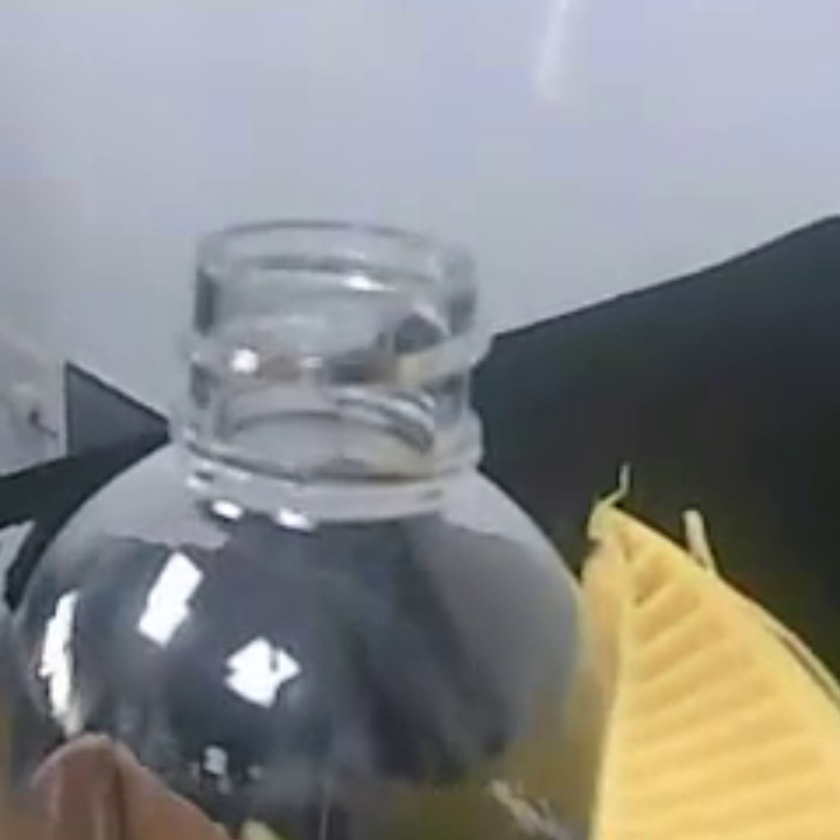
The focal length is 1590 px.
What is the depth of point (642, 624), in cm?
11.3
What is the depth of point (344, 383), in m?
0.11
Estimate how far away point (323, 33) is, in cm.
113.6
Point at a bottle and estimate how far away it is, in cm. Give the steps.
Position in the image: (302, 694)
Endpoints: (1, 677), (596, 677)
Size in pixels = 596 - 1 = 595 px
True size ≈ 4.1 cm
Depth = focal length · true size / size in pixels = 1590 · 4.1 / 595 = 11.0 cm
